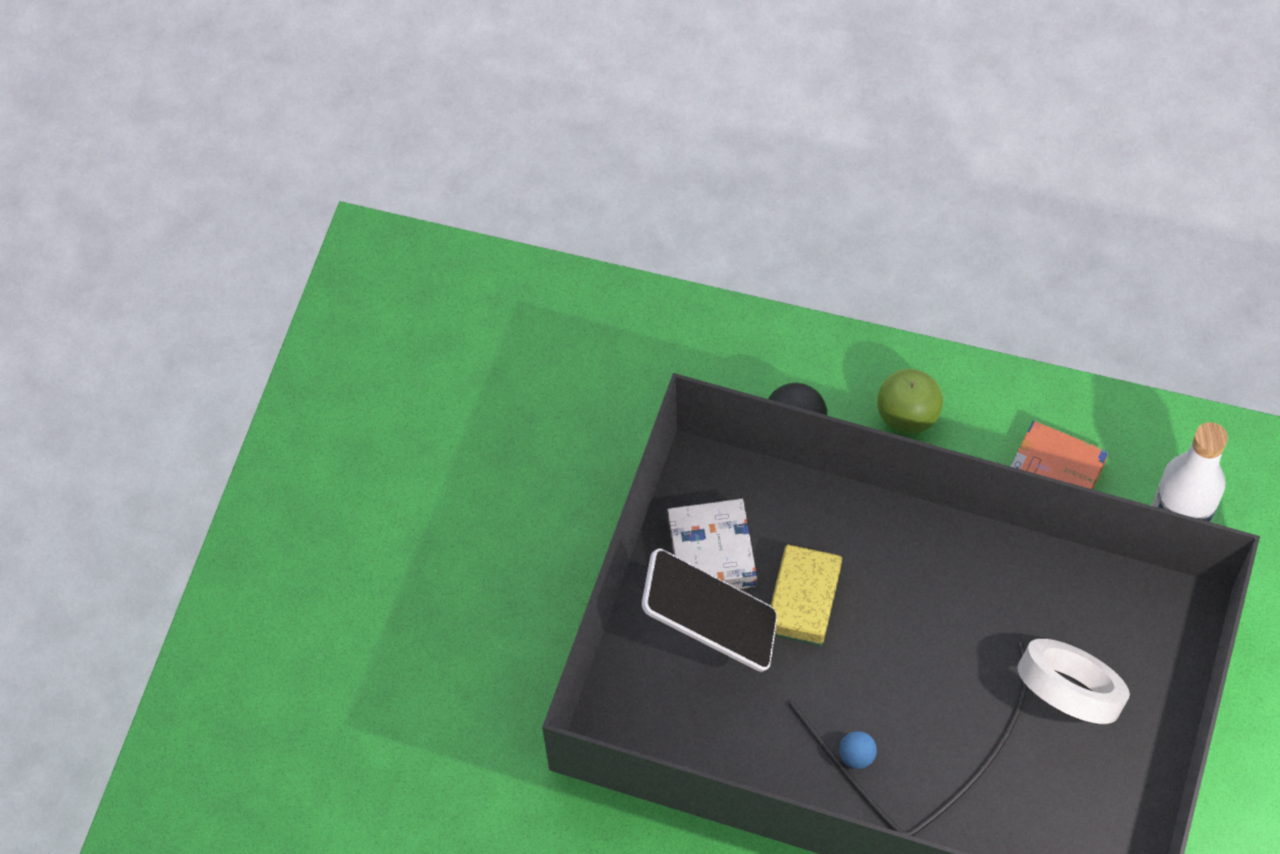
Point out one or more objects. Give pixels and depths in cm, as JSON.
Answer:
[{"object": "phone", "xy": [709, 610], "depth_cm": 241.1}, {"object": "box", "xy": [1060, 456], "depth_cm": 254.9}]

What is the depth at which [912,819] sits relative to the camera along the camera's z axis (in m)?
2.397

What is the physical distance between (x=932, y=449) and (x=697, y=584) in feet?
0.891

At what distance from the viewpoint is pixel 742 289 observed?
338.7 centimetres

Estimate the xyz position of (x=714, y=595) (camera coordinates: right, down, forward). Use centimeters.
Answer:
(7.3, 16.5, 242.3)

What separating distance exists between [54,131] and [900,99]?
1.211m

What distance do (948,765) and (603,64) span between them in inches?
57.99

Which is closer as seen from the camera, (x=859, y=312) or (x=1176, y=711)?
(x=1176, y=711)

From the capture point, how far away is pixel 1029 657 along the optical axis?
94.15 inches

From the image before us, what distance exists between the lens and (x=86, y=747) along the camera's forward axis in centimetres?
310.1

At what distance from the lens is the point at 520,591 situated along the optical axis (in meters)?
2.522

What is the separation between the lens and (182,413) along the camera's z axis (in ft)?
10.888

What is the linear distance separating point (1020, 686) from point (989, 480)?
207 mm

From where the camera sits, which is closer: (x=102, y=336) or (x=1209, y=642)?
(x=1209, y=642)

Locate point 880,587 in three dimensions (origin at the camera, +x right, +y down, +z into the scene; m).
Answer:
(0.245, 0.163, 2.511)

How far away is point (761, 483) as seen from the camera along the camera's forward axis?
101.15 inches

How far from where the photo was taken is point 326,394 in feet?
8.642

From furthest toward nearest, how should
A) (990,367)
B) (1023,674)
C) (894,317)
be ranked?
(894,317) → (990,367) → (1023,674)
